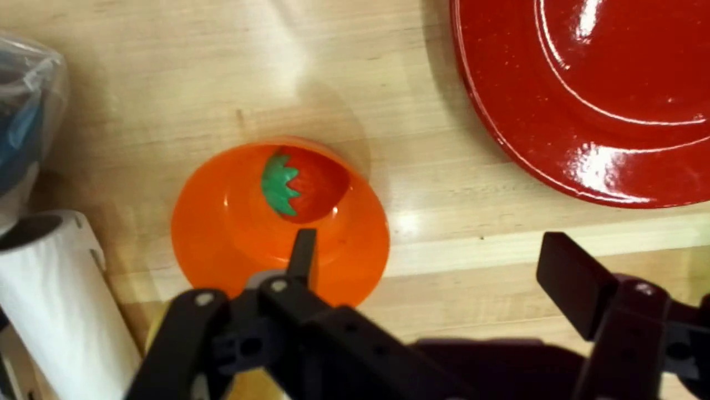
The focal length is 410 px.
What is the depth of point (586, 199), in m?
0.236
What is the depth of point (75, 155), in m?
0.249
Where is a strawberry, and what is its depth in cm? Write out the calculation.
Position in the image: (312, 186)
Opposite edges: (265, 164), (336, 205)
Span in pixels = sqrt((336 - 265)^2 + (205 - 164)^2) = 82 px
Actual span: about 5.0 cm
Depth = focal length * actual span / span in pixels = 410 * 5.0 / 82 = 25.0 cm
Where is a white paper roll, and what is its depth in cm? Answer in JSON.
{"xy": [70, 311], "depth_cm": 24.4}
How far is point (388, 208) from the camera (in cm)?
26.7
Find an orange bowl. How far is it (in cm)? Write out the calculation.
Position in the image: (221, 205)
Opposite edges: (173, 208), (389, 227)
Span in pixels = sqrt((389 - 173)^2 + (227 - 208)^2) = 217 px
Actual span: about 12.0 cm
Depth = focal length * actual span / span in pixels = 410 * 12.0 / 217 = 22.7 cm
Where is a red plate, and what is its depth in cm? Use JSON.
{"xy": [500, 125], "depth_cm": 21.6}
